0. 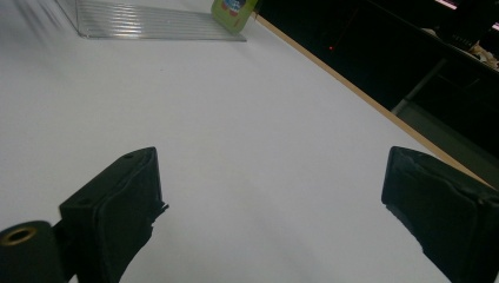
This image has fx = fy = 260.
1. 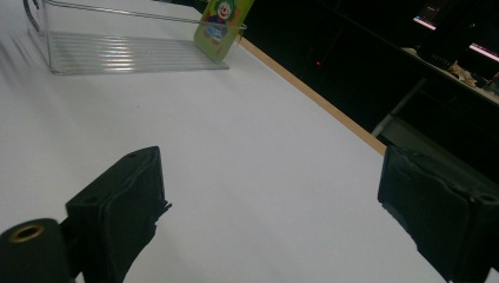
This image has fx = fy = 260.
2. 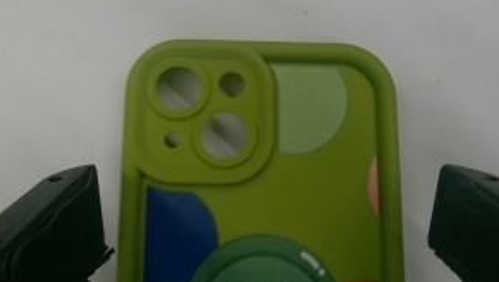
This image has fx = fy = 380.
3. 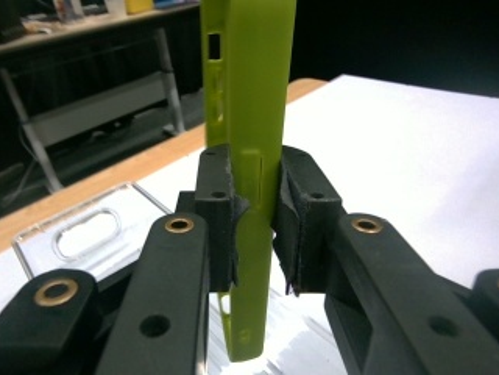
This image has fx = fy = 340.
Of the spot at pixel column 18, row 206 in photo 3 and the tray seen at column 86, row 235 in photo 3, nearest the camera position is the tray seen at column 86, row 235 in photo 3.
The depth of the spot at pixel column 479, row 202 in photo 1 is 0.059 m.
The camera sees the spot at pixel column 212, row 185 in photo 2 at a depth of 0.102 m.
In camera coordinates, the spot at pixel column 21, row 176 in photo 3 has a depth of 1.695 m.
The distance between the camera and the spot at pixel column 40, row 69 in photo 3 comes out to 1.424 m.
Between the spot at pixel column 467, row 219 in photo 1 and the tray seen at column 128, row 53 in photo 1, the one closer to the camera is the spot at pixel column 467, row 219 in photo 1.
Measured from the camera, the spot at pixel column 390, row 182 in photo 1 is 0.087 m away.
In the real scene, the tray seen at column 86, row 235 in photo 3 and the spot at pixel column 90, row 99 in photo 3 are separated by 1.461 m, point to point.
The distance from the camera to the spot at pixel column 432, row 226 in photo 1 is 0.071 m.
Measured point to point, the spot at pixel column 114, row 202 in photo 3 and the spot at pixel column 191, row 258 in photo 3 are 0.353 m apart.
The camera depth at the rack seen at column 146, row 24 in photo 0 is 0.341 m.
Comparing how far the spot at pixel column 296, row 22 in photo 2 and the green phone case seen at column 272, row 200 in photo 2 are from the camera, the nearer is the green phone case seen at column 272, row 200 in photo 2.
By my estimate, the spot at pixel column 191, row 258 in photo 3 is 0.065 m from the camera.
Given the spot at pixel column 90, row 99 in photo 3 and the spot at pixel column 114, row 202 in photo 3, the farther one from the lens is the spot at pixel column 90, row 99 in photo 3.
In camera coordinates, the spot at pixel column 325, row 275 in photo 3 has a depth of 0.090 m.
